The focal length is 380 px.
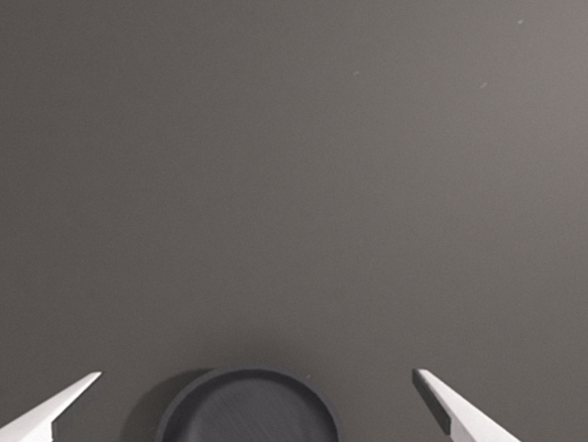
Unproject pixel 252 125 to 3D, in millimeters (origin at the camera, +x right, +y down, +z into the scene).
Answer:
(-18, -41, 163)

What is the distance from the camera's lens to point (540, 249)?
6.99 inches

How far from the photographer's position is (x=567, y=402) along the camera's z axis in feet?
0.615

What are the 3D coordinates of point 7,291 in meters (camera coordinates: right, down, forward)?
(-0.125, 0.031, 0.165)

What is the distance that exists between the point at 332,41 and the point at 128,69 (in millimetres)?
87

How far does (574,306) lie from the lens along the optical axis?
7.16 inches

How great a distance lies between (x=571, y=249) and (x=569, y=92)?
0.072 m

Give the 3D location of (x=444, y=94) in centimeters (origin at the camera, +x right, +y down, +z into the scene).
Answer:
(6.6, -5.6, 16.7)

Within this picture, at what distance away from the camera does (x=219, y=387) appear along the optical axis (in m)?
0.169

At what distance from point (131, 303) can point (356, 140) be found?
123 millimetres

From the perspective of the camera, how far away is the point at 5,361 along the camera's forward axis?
168 mm

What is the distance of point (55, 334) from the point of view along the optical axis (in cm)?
16.8

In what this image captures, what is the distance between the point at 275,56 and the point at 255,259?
0.291 feet

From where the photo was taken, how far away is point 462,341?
18.0 centimetres

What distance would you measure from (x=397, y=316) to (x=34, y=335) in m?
0.164

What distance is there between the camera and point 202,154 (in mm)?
163

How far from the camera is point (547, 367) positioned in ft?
0.606

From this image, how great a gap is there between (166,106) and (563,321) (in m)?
0.209
